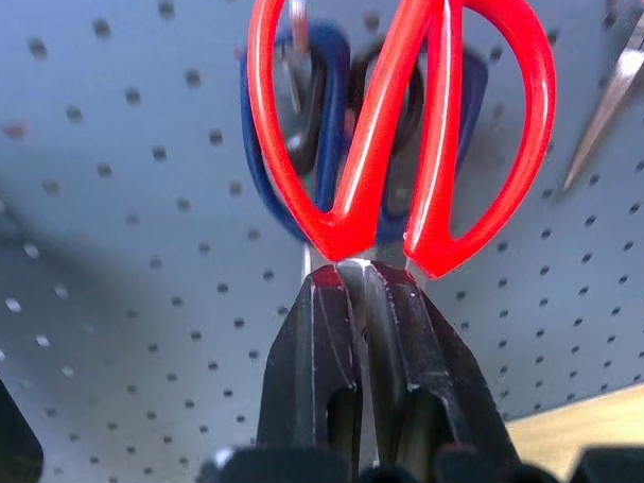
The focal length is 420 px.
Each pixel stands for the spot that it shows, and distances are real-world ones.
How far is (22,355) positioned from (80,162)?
12.6cm

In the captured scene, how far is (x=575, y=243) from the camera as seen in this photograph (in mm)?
229

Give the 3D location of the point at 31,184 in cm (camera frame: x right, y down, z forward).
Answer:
(-12.5, -2.5, 17.6)

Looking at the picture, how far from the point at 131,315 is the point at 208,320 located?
0.132 ft

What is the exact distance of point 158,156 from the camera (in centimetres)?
17.6

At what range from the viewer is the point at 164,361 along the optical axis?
9.46 inches

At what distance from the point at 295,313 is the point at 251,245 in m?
0.128

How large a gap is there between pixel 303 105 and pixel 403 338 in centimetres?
11.4

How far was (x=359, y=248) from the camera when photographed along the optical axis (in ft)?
0.324

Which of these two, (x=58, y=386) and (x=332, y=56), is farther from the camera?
(x=58, y=386)

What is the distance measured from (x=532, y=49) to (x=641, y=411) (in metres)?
0.288

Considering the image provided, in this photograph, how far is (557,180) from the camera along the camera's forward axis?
206 millimetres

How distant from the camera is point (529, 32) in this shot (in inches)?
4.15

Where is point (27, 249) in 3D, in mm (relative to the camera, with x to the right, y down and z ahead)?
(-138, 4, 192)

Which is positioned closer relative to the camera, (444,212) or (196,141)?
(444,212)

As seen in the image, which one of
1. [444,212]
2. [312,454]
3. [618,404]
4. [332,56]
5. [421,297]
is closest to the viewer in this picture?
[312,454]

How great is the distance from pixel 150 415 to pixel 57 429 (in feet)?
0.196

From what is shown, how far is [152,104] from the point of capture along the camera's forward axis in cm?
16.5

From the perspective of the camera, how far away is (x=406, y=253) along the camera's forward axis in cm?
10.5

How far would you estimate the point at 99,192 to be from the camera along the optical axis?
181mm

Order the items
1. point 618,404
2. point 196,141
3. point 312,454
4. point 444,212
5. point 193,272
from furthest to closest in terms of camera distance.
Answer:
point 618,404, point 193,272, point 196,141, point 444,212, point 312,454

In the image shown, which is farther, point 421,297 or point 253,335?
point 253,335

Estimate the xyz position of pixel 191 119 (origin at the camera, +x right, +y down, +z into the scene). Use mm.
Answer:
(-53, -50, 170)
